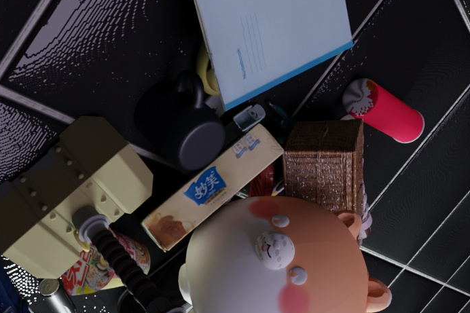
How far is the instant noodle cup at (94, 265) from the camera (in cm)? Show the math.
Edge pixels: (64, 287), (146, 247)
Actual size across the view ≈ 12.9 cm
Size in the image = √((146 − 64)² + (287 − 247)²) = 91 px
Focal length ≈ 620 px
Depth = focal length × actual size / size in the image = 620 × 12.9 / 91 = 87.9 cm
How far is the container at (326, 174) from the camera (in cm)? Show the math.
Edge pixels: (351, 119), (360, 244)
Actual size across the view ≈ 20.0 cm
Size in the image = √((360 − 351)² + (244 − 119)²) = 125 px
Depth = focal length × actual size / size in the image = 620 × 20.0 / 125 = 99.2 cm
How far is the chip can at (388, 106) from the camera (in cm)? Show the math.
Edge pixels: (346, 88), (419, 136)
Actual size across the view ≈ 16.1 cm
Size in the image = √((419 − 346)² + (136 − 88)²) = 87 px
Depth = focal length × actual size / size in the image = 620 × 16.1 / 87 = 114.7 cm
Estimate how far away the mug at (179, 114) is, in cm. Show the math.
Edge pixels: (157, 83), (200, 169)
Actual size across the view ≈ 12.3 cm
Size in the image = √((200 − 157)² + (169 − 83)²) = 96 px
Depth = focal length × actual size / size in the image = 620 × 12.3 / 96 = 79.4 cm
